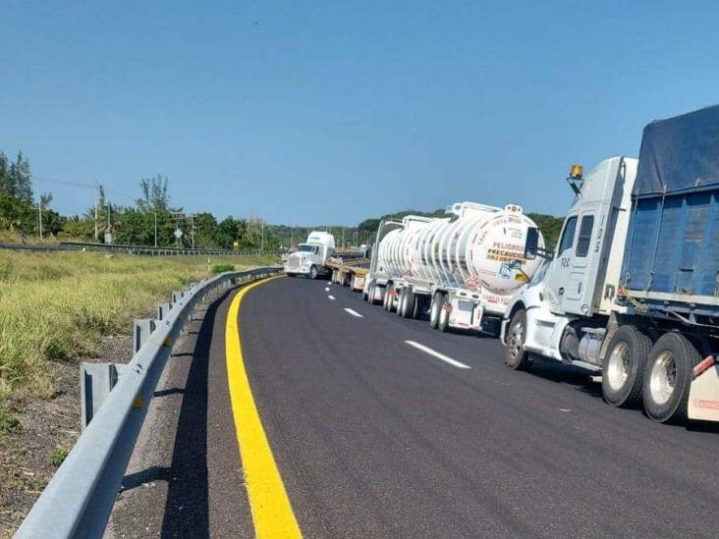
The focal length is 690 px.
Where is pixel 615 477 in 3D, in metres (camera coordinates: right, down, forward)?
(2.02, 1.65, 5.49)

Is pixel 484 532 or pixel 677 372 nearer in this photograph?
pixel 484 532

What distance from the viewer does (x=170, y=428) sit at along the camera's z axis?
6223 mm

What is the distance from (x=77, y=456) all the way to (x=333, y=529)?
1.58 m

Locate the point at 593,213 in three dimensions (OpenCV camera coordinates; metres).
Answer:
(3.45, -0.83, 10.23)

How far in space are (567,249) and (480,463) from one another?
20.4 feet

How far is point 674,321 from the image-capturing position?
799 centimetres

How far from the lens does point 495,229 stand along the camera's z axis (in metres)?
16.9

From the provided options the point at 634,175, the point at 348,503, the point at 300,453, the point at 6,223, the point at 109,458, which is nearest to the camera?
the point at 109,458

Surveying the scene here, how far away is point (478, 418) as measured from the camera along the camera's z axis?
23.9ft

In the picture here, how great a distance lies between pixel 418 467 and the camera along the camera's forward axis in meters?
5.38

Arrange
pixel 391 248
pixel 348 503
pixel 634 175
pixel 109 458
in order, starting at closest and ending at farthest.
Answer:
pixel 109 458
pixel 348 503
pixel 634 175
pixel 391 248

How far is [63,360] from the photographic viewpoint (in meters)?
8.59

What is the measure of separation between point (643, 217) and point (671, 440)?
3032mm

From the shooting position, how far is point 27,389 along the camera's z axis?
6.67 meters

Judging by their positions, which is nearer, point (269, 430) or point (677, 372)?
point (269, 430)

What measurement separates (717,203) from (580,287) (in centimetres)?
306

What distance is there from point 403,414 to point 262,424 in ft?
5.05

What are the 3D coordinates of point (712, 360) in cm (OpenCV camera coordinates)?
(369, 96, 726)

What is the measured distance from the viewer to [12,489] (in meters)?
4.27

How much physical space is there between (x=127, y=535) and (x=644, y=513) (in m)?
3.32

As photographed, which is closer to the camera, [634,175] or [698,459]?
[698,459]

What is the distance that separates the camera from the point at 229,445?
18.9ft
